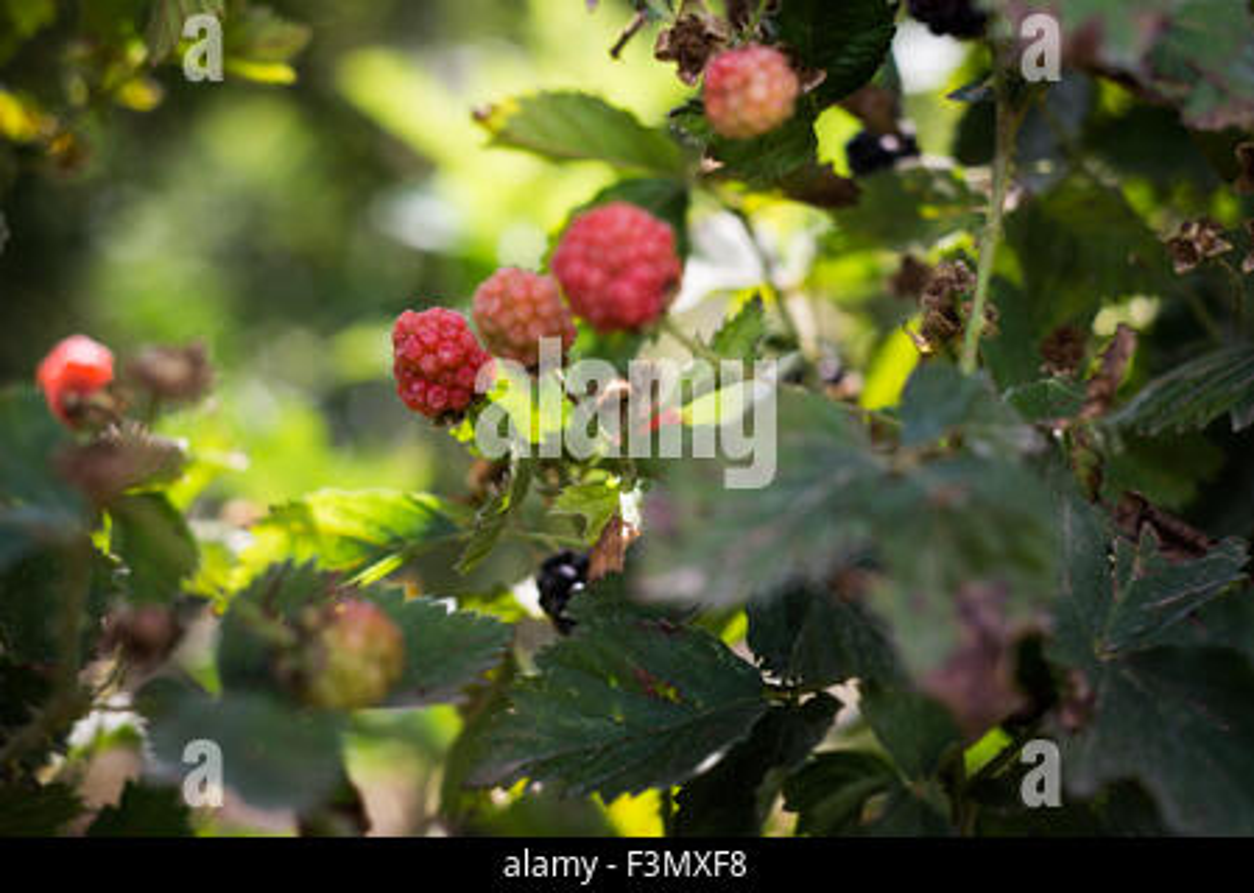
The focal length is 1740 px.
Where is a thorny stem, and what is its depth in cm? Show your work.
Position in the image: (995, 207)
Endpoints: (970, 372), (998, 46)
Span in the image = √((998 − 970)² + (372 − 46)²) = 327 px
Real span ≈ 5.2 cm
Depth = focal length × real span ÷ span in the image = 1740 × 5.2 ÷ 327 = 27.7 cm
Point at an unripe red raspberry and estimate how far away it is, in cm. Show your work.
Position in the image: (618, 266)
Endpoints: (601, 207), (635, 327)
Span in the image = √((635 − 601)² + (327 − 207)²) = 125 px
Real span ≈ 1.7 cm
Depth = focal length × real span ÷ span in the image = 1740 × 1.7 ÷ 125 = 23.7 cm
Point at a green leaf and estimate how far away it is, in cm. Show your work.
Position in the image: (624, 707)
Endpoints: (487, 743), (755, 671)
Span in the image = √((755 − 487)² + (743 − 671)²) = 278 px
Real span ≈ 4.3 cm
Depth = focal length × real span ÷ span in the image = 1740 × 4.3 ÷ 278 = 26.9 cm
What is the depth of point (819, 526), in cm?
21.5
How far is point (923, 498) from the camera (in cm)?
21.4
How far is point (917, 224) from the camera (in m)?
0.35
